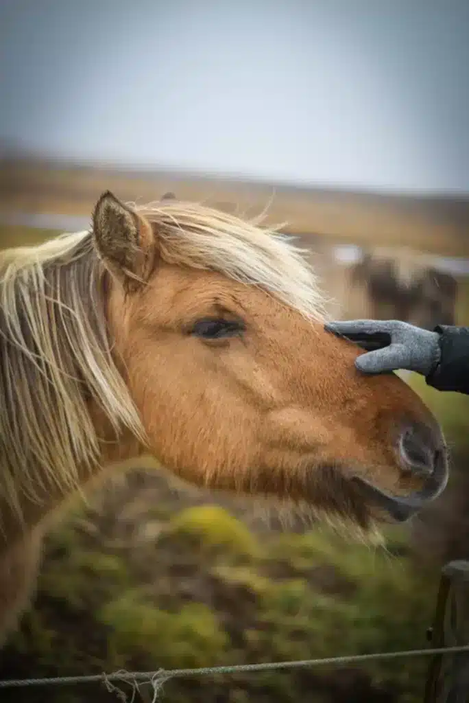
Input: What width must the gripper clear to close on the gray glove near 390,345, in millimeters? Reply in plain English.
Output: In reality, the gray glove near 390,345 is 86 mm wide.
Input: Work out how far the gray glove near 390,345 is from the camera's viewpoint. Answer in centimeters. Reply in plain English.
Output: From the viewpoint of this photo, the gray glove near 390,345 is 115.9 cm away.
